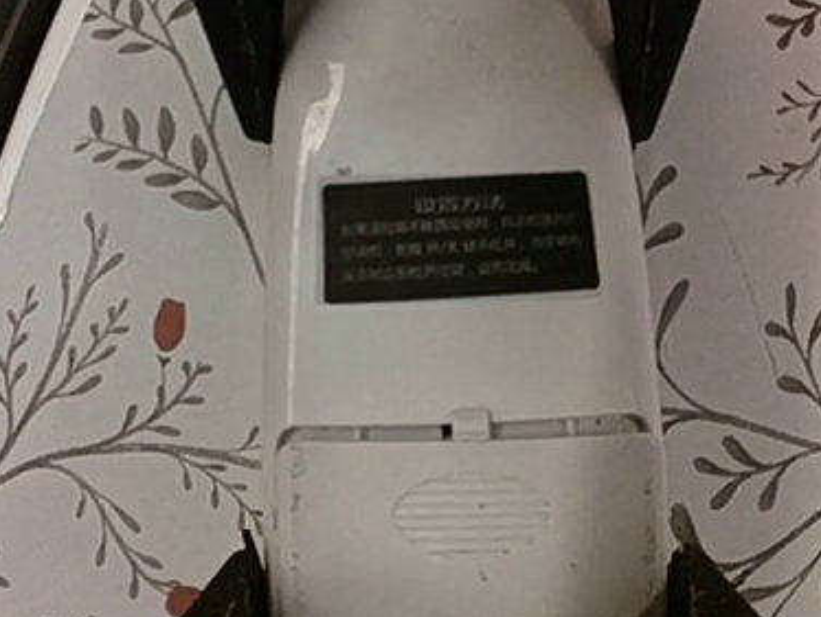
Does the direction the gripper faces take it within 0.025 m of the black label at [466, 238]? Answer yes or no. No
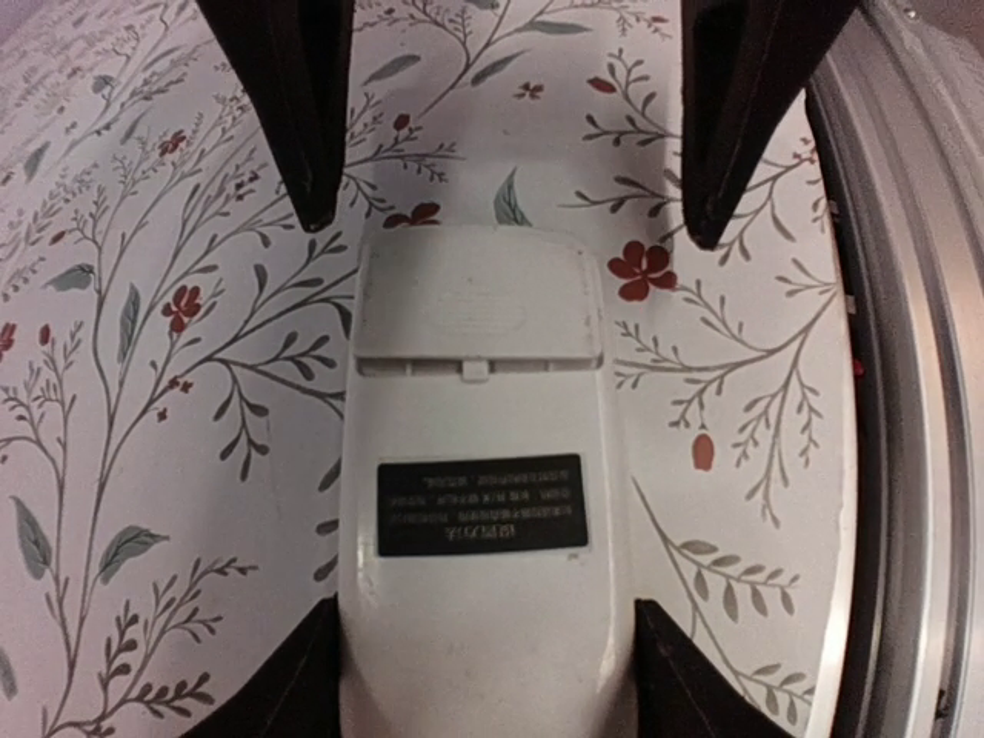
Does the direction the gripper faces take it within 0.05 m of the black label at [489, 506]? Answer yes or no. Yes
